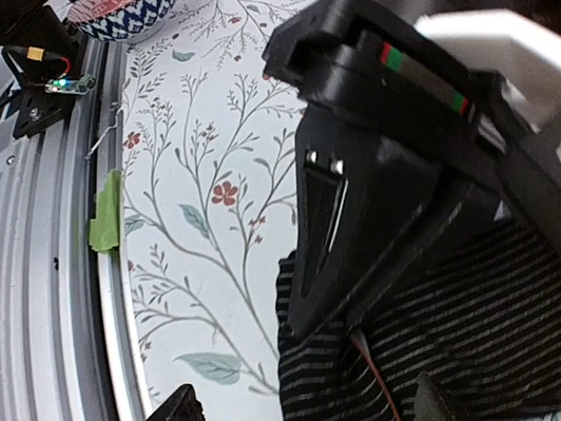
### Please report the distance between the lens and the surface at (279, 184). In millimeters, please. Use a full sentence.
Looking through the camera, the surface at (279, 184) is about 197 mm away.

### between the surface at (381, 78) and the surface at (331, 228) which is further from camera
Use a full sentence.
Seen from the camera, of the surface at (381, 78) and the surface at (331, 228) the further one is the surface at (331, 228).

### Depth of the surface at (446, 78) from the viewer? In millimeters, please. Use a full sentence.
Along the camera's viewing axis, the surface at (446, 78) is 82 mm out.

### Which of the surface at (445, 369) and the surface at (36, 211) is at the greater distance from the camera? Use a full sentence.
Looking at the surface at (445, 369) and the surface at (36, 211), the one further back is the surface at (36, 211).

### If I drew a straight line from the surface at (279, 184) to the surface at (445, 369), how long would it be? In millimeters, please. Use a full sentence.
The surface at (445, 369) lies at a distance from the surface at (279, 184) of about 126 mm.

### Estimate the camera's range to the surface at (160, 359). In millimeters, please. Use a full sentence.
The photo places the surface at (160, 359) at a depth of 162 mm.

